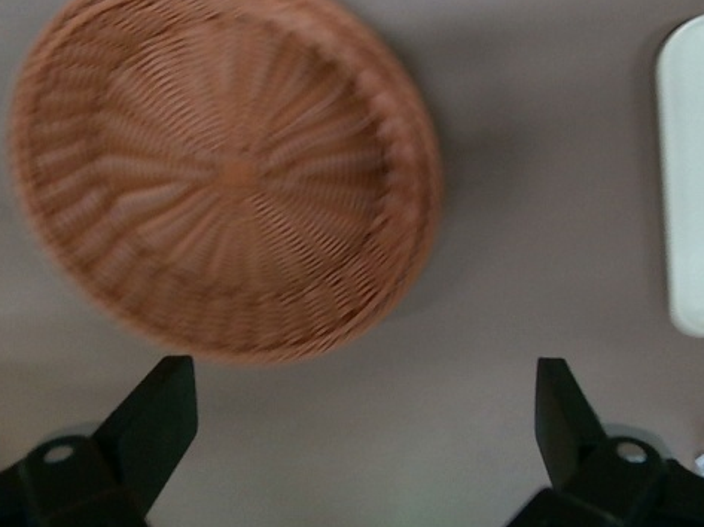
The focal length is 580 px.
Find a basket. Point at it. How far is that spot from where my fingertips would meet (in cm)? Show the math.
Where the fingertips would meet: at (370, 365), depth ~ 16.3 cm
Basket: at (225, 154), depth ~ 42.5 cm
Forward = object depth - fingertip depth = 42.5 - 16.3 = 26.2 cm
Right of the fingertips ~ -12.6 cm
Down from the fingertips ~ -7.2 cm
Total distance = sqrt(forward**2 + right**2 + down**2) = sqrt(26.2**2 + (-12.6)**2 + (-7.2)**2) = 30.0 cm
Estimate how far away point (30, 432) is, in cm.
54.5
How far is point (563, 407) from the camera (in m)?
0.12
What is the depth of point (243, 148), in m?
0.42
